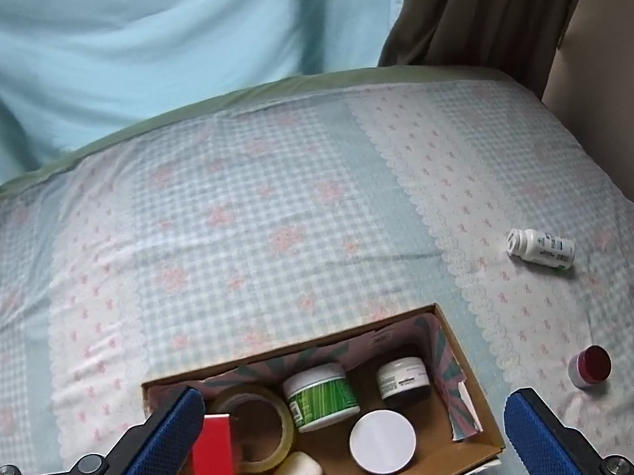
Which edge of the image, left or right, should be trimmed inward to remove the tape roll while keeping the dark jar at column 402, row 379?
Options: right | left
left

Which way, left or right in the camera's view, would the white-lidded jar at column 382, row 442 move if kicked on the side turned toward the white pill bottle at column 541, row 247?
Options: left | right
left

To shift a digital zoom from framing the white-lidded jar at column 382, row 442 to framing the tape roll, which horizontal direction must the view pan in the image, left or right?
Options: left | right
left

